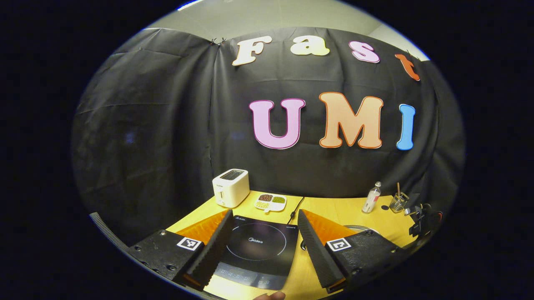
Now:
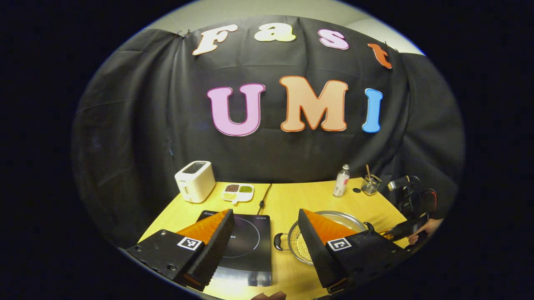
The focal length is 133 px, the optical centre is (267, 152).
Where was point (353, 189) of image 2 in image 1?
[382, 206]
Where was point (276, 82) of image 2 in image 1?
[316, 98]
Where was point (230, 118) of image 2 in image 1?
[271, 131]
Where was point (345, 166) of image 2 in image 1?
[377, 184]
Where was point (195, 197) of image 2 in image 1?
[229, 202]
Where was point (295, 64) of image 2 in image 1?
[333, 79]
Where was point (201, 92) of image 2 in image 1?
[243, 103]
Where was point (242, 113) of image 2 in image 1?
[282, 126]
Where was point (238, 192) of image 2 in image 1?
[271, 202]
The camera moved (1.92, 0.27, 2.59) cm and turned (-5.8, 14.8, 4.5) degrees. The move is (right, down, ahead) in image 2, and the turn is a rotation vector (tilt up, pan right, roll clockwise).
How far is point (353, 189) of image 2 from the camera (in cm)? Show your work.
In image 1: (382, 206)
Lens distortion: too large to triangulate
Depth by eye ≈ 63.6 cm
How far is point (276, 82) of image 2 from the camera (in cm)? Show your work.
In image 1: (316, 98)
Lens distortion: too large to triangulate
Depth by eye ≈ 53.0 cm
